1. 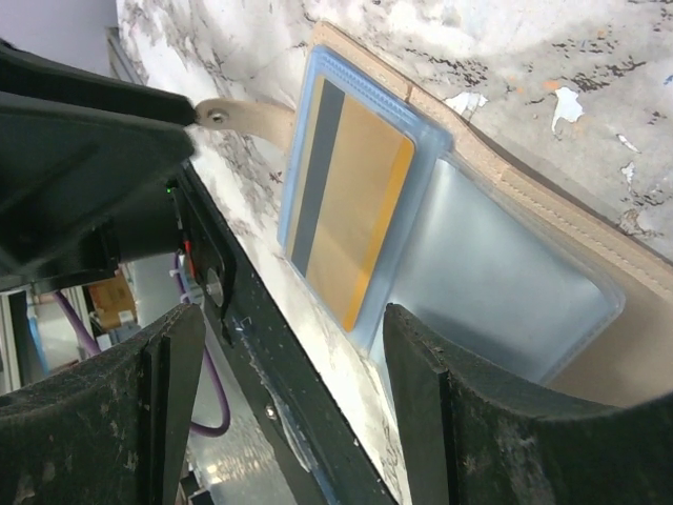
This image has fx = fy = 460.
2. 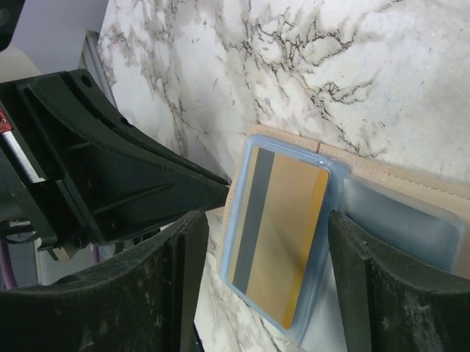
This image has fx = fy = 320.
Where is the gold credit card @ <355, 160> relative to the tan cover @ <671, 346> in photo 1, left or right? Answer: left
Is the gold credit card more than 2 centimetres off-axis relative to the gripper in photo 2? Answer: no
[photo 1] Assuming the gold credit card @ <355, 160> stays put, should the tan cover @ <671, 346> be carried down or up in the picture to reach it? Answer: up
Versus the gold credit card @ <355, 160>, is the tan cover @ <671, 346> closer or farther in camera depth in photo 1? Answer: closer
